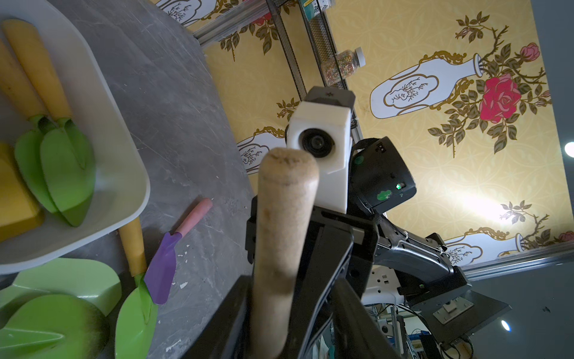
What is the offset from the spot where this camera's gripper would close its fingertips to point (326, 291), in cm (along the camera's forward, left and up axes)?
(0.9, -2.0, -0.7)

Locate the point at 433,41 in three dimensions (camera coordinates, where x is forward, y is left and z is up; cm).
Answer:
(60.6, -44.4, 37.8)

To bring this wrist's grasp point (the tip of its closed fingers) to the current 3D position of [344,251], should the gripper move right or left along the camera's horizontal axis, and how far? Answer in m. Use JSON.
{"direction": "right", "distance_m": 0.033}

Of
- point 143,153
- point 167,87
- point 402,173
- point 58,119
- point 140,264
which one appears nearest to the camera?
point 402,173

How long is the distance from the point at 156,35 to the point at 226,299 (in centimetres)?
60.4

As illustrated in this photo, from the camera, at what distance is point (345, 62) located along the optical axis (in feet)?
1.78

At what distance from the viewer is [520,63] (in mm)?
582

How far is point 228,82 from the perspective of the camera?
2.422 ft

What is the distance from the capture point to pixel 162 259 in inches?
11.49

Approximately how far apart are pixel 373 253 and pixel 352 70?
20.92 inches

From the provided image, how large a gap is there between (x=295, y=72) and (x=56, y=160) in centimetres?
61.4

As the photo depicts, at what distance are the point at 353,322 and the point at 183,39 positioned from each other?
737 mm

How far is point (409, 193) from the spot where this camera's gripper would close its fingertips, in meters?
0.17

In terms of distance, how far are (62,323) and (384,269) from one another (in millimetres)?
476

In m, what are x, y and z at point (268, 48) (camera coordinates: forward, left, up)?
(0.698, 0.068, 0.410)

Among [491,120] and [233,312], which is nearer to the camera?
[233,312]

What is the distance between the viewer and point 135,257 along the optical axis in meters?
0.26

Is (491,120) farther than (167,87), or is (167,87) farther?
(491,120)

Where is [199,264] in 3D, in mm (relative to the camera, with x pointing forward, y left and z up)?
(383, 168, -162)

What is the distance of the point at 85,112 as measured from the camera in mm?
251

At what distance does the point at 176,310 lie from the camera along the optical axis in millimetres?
313

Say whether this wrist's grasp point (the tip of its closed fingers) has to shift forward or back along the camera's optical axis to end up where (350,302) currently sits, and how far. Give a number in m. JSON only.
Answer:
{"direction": "back", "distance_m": 0.020}

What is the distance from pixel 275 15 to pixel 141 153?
1.864 feet

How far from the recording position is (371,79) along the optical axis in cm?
64.9

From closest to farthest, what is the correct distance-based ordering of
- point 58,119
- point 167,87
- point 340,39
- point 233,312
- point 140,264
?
point 233,312, point 58,119, point 140,264, point 167,87, point 340,39

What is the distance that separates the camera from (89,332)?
20.3 centimetres

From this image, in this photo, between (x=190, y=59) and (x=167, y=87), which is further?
(x=190, y=59)
